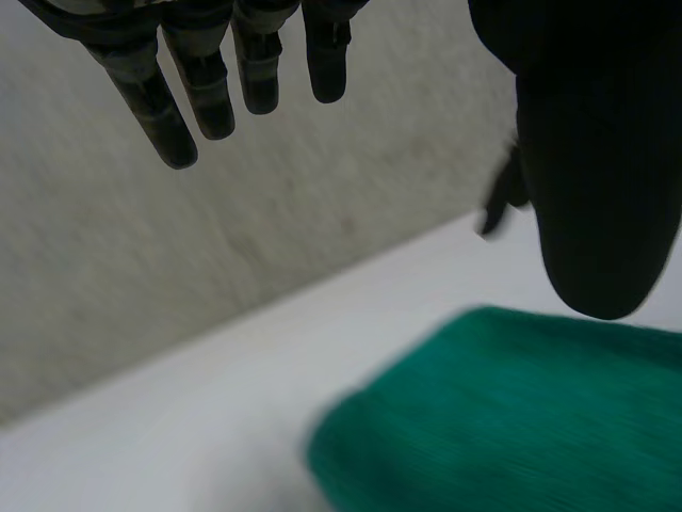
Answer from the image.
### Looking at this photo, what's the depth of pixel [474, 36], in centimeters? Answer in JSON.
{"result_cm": 80.3}

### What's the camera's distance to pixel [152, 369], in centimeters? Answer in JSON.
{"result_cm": 59.7}

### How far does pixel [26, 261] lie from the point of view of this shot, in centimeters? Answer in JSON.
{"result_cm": 52.7}

